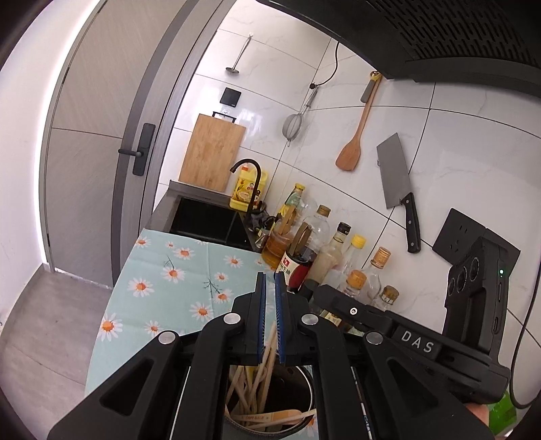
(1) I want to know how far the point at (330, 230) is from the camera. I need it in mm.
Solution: 611 millimetres
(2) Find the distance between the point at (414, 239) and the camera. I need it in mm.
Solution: 343 millimetres
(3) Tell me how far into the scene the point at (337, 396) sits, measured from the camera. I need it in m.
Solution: 0.042 metres
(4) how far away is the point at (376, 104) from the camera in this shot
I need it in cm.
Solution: 50.7 centimetres
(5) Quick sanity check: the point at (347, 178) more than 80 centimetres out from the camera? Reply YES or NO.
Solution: NO
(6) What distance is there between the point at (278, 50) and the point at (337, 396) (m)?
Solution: 1.271 metres
